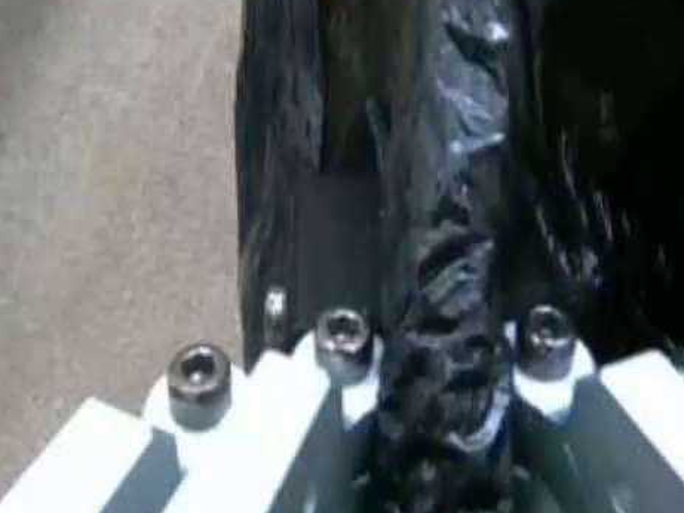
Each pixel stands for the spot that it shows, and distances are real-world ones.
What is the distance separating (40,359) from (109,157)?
0.373 ft

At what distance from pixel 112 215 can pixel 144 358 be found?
3.27 inches

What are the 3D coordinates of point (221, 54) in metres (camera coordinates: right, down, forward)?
(-0.090, -0.115, 0.532)

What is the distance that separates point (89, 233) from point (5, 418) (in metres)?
0.10

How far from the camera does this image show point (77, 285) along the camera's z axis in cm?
47.2

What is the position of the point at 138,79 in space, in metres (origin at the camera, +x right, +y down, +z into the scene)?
(-0.150, -0.099, 0.525)

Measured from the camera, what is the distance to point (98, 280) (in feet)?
1.55

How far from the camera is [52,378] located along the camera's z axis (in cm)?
45.2

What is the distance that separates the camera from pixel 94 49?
1.746ft

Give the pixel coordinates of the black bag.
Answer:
(436, 117)

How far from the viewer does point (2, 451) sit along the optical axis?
17.22 inches

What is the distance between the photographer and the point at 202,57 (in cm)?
53.2

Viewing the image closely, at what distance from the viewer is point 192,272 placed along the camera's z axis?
0.47 metres

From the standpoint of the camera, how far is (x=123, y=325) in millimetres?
461

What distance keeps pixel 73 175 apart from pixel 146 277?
84 mm
